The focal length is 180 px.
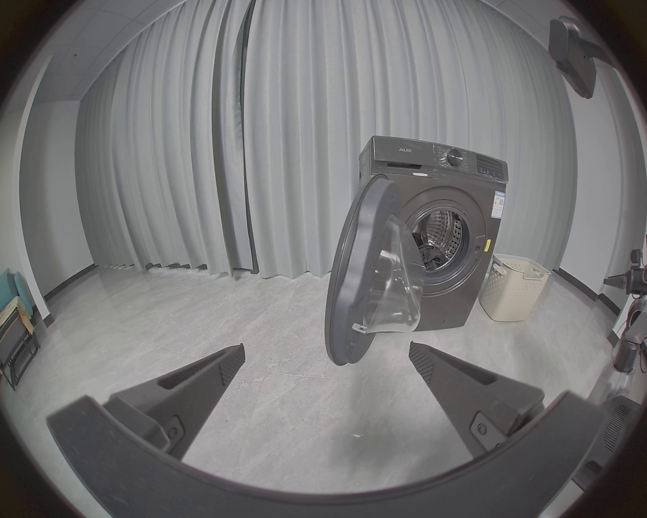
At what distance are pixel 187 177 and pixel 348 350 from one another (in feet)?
5.022

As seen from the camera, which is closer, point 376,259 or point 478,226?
point 376,259

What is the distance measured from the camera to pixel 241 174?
105.4 centimetres

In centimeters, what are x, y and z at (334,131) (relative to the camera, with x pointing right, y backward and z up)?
(8.0, -94.6, 80.1)

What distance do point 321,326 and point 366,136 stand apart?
1.150 meters

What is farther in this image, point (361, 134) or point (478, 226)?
point (361, 134)

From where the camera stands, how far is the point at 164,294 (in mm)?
1116

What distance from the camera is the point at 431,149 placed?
0.477 metres

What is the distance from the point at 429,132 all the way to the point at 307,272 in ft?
4.474

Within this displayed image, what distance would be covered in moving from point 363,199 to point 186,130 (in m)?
1.359

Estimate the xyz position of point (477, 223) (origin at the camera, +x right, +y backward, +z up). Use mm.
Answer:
(637, -559, 145)

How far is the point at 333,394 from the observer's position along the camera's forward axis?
0.544m

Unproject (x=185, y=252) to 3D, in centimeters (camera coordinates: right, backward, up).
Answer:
(-122.5, -132.5, 5.8)

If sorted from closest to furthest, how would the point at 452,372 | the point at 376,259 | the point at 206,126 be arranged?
the point at 452,372, the point at 376,259, the point at 206,126

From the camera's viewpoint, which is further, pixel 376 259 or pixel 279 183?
pixel 279 183

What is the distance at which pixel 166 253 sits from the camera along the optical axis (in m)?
1.409

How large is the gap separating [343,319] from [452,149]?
2.196 feet

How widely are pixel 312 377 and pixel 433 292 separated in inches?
24.92

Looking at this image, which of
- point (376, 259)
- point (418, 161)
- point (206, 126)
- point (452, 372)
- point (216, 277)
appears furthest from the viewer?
point (216, 277)

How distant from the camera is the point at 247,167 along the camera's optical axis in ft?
3.328

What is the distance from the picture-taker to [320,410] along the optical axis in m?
0.486

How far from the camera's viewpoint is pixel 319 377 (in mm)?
614

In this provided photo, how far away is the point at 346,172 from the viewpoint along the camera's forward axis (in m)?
1.034
